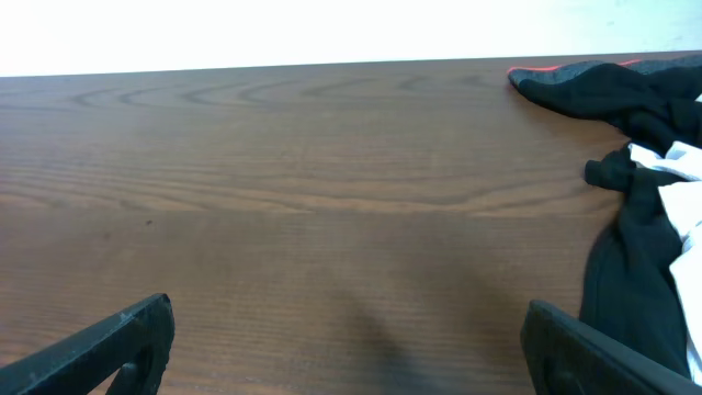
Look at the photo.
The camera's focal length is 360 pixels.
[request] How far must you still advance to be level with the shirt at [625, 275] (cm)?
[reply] 12.3
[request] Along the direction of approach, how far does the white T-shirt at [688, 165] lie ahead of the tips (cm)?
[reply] 19.9
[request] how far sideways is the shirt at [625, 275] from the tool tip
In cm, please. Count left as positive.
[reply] -18.7
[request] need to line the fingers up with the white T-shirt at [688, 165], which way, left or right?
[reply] right
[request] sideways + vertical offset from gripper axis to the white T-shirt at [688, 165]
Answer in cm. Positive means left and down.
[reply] [-27.3, 2.4]
